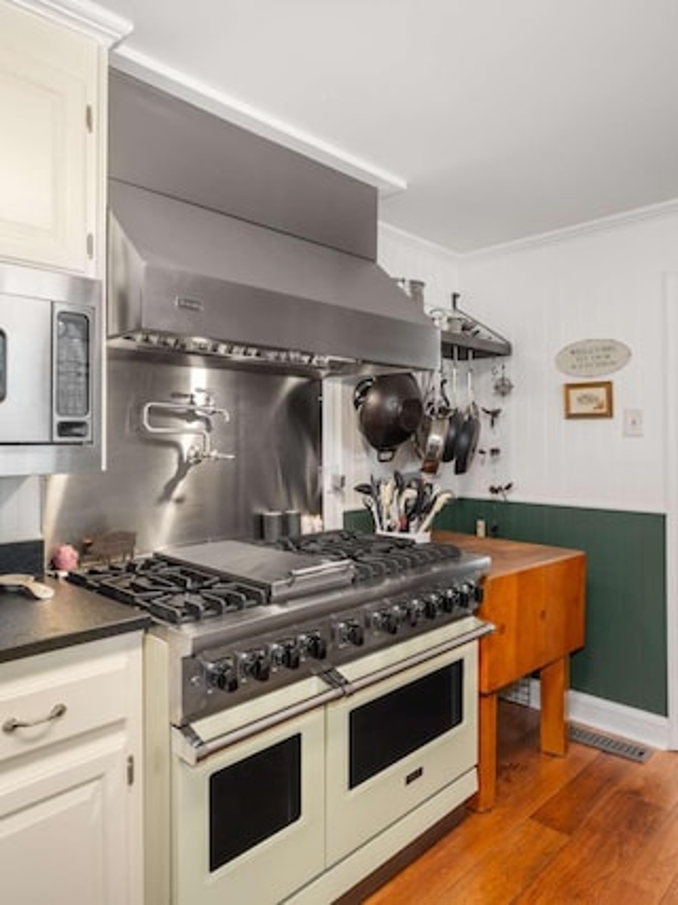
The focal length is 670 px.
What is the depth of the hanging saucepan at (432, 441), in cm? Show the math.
Edges: (438, 407), (425, 473)
Actual span ≈ 30.9 cm
Span in the image = √((438 − 425)² + (473 − 407)²) = 67 px
Depth = focal length × actual span / span in the image = 670 × 30.9 / 67 = 309.0 cm
